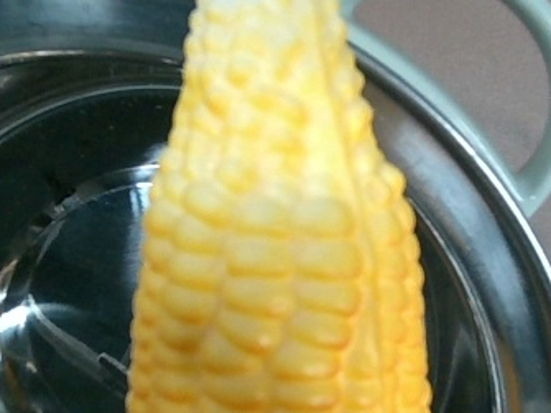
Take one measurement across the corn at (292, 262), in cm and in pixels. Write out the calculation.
True span: about 4.7 cm
Opposite edges: (140, 262), (420, 262)
Apparent span = 420 - 140 = 280 px
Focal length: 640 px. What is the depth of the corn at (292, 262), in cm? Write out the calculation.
Depth = focal length * true span / apparent span = 640 * 4.7 / 280 = 10.7 cm
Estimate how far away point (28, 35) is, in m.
0.142
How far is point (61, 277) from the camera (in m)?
0.242
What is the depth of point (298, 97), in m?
0.100
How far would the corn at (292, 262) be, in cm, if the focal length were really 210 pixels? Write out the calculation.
Depth = focal length * true span / apparent span = 210 * 4.7 / 280 = 3.5 cm
